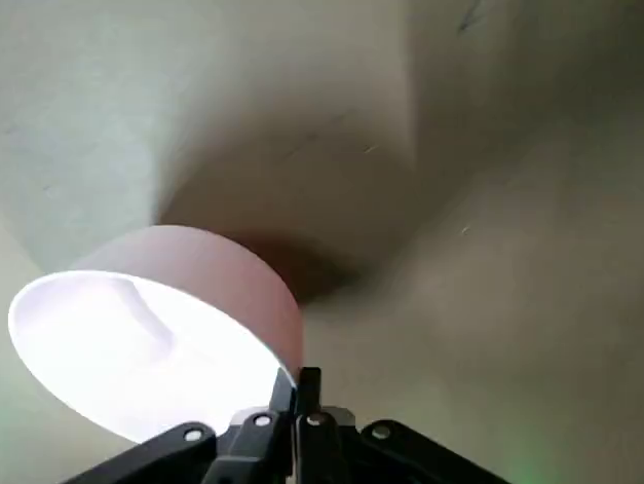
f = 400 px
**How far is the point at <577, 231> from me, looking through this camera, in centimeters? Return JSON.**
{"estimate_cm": 17.1}

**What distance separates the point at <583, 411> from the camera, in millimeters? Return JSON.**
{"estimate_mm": 243}

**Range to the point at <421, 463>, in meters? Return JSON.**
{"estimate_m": 0.088}

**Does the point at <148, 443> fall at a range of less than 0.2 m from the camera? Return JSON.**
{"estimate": true}

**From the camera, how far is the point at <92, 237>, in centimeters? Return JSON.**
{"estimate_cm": 20.4}

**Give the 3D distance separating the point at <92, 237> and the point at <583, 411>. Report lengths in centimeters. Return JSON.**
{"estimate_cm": 30.3}

